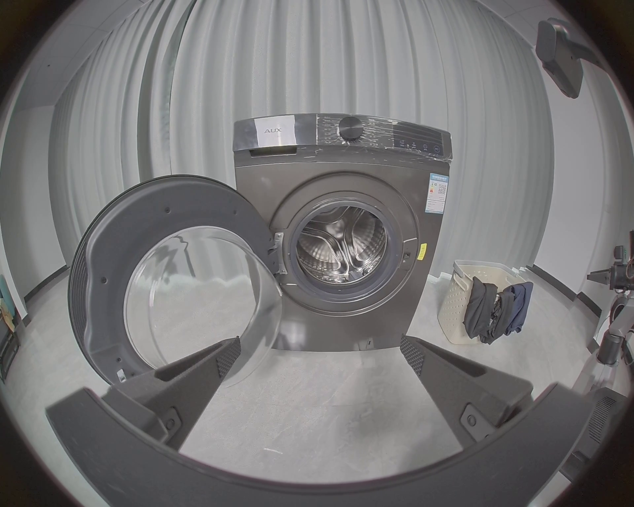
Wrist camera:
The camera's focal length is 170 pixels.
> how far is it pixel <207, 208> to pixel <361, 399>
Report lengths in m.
around 0.728 m
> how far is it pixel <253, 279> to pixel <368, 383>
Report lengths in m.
around 0.585 m
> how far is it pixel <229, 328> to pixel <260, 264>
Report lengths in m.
around 0.168 m
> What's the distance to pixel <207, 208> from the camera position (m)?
around 0.255 m
